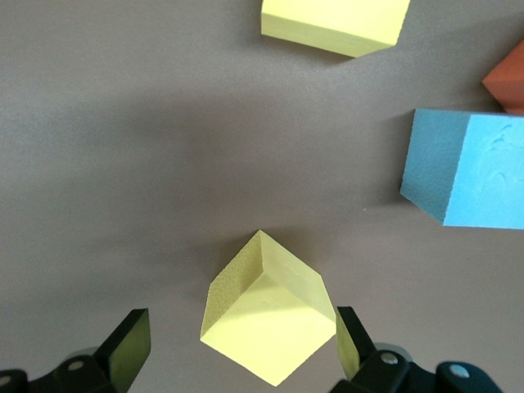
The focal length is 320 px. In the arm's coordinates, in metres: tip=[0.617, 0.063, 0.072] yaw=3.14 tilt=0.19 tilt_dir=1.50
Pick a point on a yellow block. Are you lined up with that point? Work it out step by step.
Yellow block: pixel (270, 314)
Spot straight below the gripper: (245, 290)
Gap right in the image ≈ 0.015 m
Gap up in the image ≈ -0.017 m
Image right, in the arm's axes = (cos(yaw), sin(yaw)) = (cos(3.14), sin(3.14)) = (-1.000, 0.002)
Image up, in the arm's axes = (-sin(yaw), cos(yaw)) = (-0.002, -1.000)
Move = gap right × image right + gap up × image up = 0.015 × (-1.000, 0.002) + (-0.017) × (-0.002, -1.000) = (-0.015, 0.017) m
Goal = tip + move = (0.617, 0.063) + (-0.015, 0.017) = (0.602, 0.080) m
Distance to move = √((-0.015)² + 0.017²) = 0.023 m
Lined up (within 0.02 m)? 0.023 ≥ 0.02, so no
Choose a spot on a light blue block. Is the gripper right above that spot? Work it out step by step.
Light blue block: pixel (464, 163)
Spot straight below the gripper: (245, 290)
Gap right in the image ≈ 0.113 m
Gap up in the image ≈ 0.073 m
Image right, in the arm's axes = (cos(yaw), sin(yaw)) = (cos(3.14), sin(3.14)) = (-1.000, 0.002)
Image up, in the arm's axes = (-sin(yaw), cos(yaw)) = (-0.002, -1.000)
Move = gap right × image right + gap up × image up = 0.113 × (-1.000, 0.002) + 0.073 × (-0.002, -1.000) = (-0.113, -0.073) m
Goal = tip + move = (0.617, 0.063) + (-0.113, -0.073) = (0.504, -0.010) m
Distance to move = √((-0.113)² + (-0.073)²) = 0.135 m
Lined up (within 0.02 m)? 0.135 ≥ 0.02, so no
